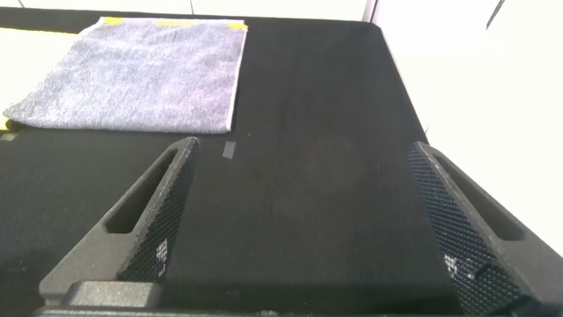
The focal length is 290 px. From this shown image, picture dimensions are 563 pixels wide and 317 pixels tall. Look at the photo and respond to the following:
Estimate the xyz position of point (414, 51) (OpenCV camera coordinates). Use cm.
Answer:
(23.4, -19.0, 49.1)

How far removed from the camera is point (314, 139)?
416mm

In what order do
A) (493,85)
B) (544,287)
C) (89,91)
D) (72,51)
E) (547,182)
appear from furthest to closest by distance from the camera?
(72,51) > (89,91) > (493,85) > (547,182) > (544,287)

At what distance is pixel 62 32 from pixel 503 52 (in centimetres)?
76.3

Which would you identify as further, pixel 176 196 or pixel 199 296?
pixel 199 296

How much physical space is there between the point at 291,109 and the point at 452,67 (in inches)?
9.22

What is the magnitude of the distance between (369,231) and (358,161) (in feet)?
0.342

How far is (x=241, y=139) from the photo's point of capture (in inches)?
16.19

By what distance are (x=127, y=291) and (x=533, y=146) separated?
0.351 meters

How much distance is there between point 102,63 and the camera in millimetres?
508

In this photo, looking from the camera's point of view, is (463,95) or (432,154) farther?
(463,95)

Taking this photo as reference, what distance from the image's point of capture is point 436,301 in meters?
0.279

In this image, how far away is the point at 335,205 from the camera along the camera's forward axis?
1.133 ft

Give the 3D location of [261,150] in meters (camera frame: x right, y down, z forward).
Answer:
(-0.025, -0.016, 0.400)

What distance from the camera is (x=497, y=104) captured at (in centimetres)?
31.4

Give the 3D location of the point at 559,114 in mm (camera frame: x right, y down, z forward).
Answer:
(245, -41, 247)

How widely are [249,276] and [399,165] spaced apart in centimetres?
24.5

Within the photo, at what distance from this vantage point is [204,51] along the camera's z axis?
54.9 centimetres

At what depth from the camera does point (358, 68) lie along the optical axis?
54.7 centimetres

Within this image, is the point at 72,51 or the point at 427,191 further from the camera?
the point at 72,51

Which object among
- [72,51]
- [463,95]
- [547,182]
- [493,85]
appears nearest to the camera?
[547,182]

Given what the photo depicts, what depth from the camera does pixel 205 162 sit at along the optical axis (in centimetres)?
38.3

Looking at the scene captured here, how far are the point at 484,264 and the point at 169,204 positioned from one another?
0.310ft
